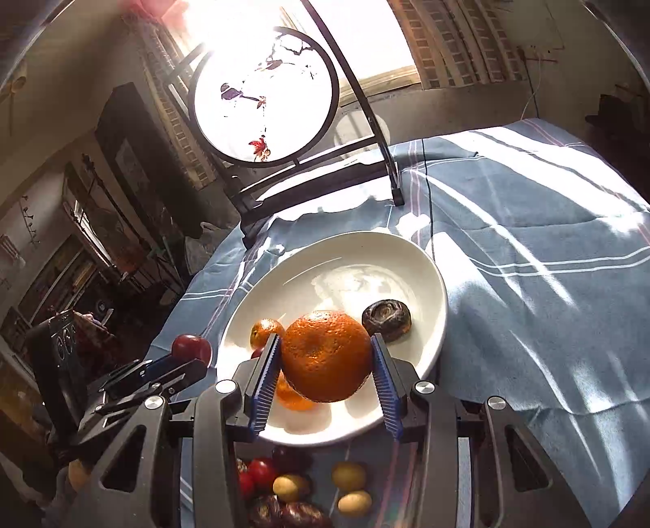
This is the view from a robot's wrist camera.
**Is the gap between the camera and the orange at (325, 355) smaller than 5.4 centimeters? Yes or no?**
No

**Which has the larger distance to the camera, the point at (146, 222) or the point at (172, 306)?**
point at (172, 306)

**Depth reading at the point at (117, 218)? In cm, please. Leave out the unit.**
165.8

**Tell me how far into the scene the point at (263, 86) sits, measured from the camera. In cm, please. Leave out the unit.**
35.7

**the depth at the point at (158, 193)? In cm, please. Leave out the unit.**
132.5

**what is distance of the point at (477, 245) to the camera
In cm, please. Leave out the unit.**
25.7

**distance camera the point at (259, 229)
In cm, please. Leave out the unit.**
59.2

